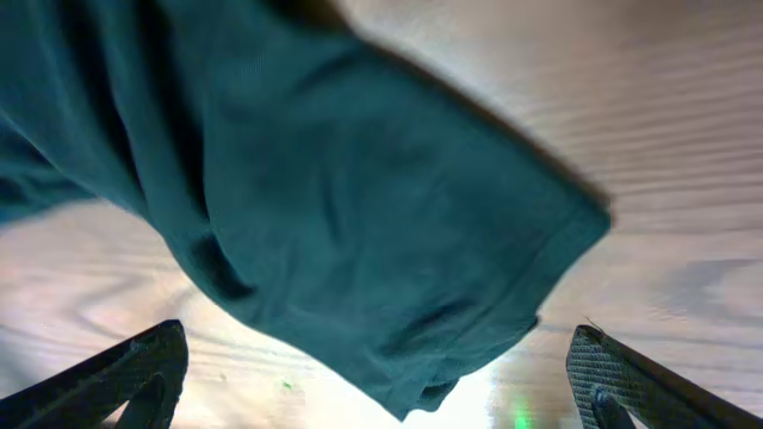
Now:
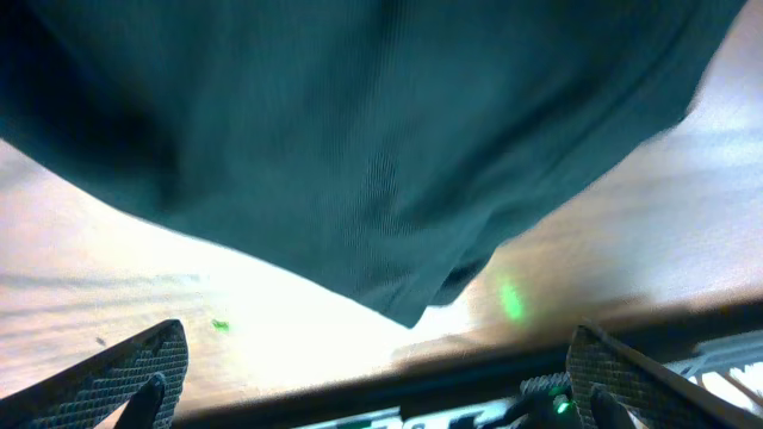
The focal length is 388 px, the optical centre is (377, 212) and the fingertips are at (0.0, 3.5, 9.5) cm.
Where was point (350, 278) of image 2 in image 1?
[358, 377]
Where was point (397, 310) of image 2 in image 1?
[391, 404]
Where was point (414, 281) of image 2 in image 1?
[399, 388]
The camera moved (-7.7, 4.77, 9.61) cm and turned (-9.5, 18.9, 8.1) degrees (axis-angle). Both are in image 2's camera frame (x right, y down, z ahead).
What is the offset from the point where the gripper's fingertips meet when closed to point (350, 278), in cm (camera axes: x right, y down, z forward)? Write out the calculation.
Match in image 1: (358, 377)
Lens distortion: small
With the camera's turn undone = (358, 377) rotated by (9.5, -18.9, -8.1) degrees = (248, 323)
Disparity in x = 248 - 350 = -102 px
Pixels from centre = 248 - 377 = -129 px
Depth = (focal length · move right - pixels from centre · move ahead) / disparity = (388 · (-7.7) - (-129) · 9.61) / (-102) = (-2987.6 - (-1239.69)) / (-102) = -1747.91 / (-102) = 17.1 cm
Right of the camera = (x - centre x) · depth / focal length = (350 - 377) · 17.1 / 388 = -1.2 cm
Down from the camera = (y - centre y) · depth / focal length = (278 - 212) · 17.1 / 388 = 2.9 cm
From the fingertips = (right, down, depth) - fingertips = (-1.2, 2.9, 17.1) - (0.0, 3.5, 9.5) = (-1.2, -0.6, 7.6) cm
Between the fingers? no
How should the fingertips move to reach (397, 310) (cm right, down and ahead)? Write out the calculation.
Match in image 1: (391, 404)
Lens distortion: small
With the camera's turn undone = (391, 404) rotated by (9.5, -18.9, -8.1) degrees = (285, 339)
Disparity in x = 285 - 397 = -112 px
Pixels from centre = 285 - 377 = -92 px
Depth = (focal length · move right - pixels from centre · move ahead) / disparity = (388 · (-7.7) - (-92) · 9.61) / (-112) = (-2987.6 - (-884.12)) / (-112) = -2103.48 / (-112) = 18.8 cm
Right of the camera = (x - centre x) · depth / focal length = (397 - 377) · 18.8 / 388 = 1.0 cm
Down from the camera = (y - centre y) · depth / focal length = (310 - 212) · 18.8 / 388 = 4.7 cm
From the fingertips = (right, down, depth) - fingertips = (1.0, 4.7, 18.8) - (0.0, 3.5, 9.5) = (1.0, 1.2, 9.3) cm
Between the fingers? no
